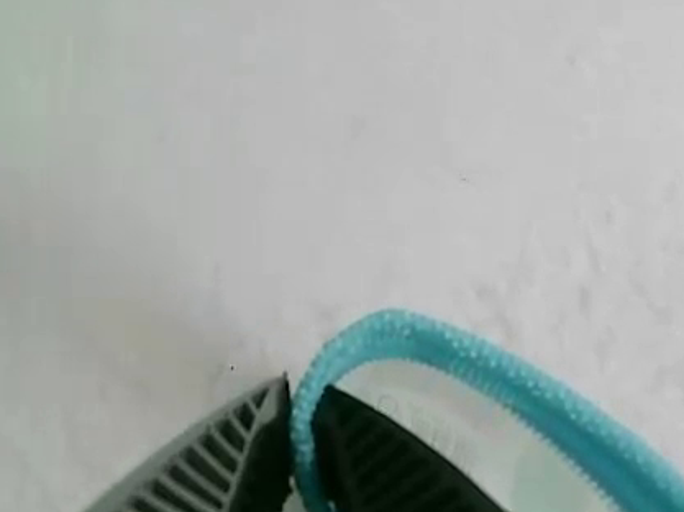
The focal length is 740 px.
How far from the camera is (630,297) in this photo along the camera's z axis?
324 mm

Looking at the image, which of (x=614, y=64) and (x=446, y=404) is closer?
(x=446, y=404)

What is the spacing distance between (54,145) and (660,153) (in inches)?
10.68

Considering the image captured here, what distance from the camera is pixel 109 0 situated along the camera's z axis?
1.117ft

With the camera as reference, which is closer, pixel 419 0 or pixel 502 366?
pixel 502 366

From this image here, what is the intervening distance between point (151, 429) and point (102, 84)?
154 millimetres

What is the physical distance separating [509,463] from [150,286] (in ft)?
0.53

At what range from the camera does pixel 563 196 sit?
13.06 inches

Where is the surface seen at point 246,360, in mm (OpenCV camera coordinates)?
(-40, 44, 312)

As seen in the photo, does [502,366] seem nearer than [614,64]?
Yes

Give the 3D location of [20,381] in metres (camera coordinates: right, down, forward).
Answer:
(-0.132, 0.052, 0.306)

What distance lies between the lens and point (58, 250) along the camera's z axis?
12.48 inches

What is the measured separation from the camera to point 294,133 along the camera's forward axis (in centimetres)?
33.2

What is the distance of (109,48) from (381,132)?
0.426ft

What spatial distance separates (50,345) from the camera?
30.9 centimetres

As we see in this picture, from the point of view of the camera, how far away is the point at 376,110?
336 millimetres

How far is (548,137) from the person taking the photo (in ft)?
1.10

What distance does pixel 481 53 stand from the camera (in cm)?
34.4

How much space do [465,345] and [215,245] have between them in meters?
0.11

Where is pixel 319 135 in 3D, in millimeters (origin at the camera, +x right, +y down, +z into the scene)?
(-10, -54, 332)

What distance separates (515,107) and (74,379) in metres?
0.23
